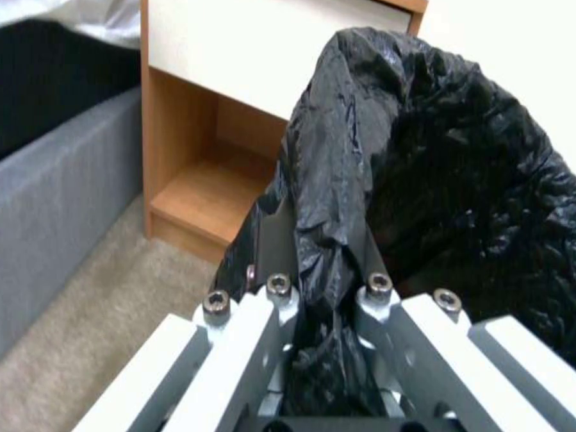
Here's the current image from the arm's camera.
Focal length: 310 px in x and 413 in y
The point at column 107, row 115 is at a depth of 55.9 centimeters.
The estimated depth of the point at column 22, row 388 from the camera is 41.2 centimeters.
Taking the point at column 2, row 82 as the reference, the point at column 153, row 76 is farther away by 13.1 centimeters.
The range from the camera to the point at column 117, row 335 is 49.4 centimeters.
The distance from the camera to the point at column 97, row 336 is 48.4 centimeters.
